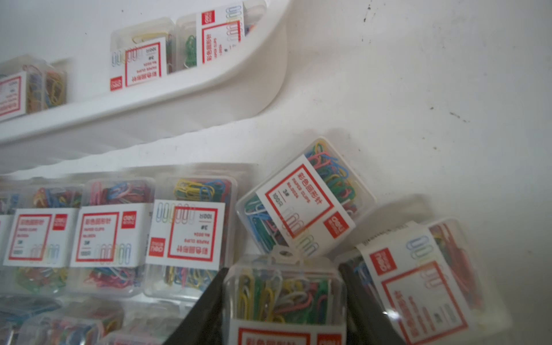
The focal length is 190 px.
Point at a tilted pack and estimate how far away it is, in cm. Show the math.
Location: (305, 196)
Edges: (257, 246), (353, 171)
Size in pixels = √((353 − 257)² + (246 − 171)²) = 122 px
Actual size ≈ 6.9 cm
Distance from the camera = focal length × actual size ÷ size in pixels = 190 × 6.9 ÷ 122 = 10.7 cm
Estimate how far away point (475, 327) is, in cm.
8.9
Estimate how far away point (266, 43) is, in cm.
8.3
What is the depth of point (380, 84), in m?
0.141
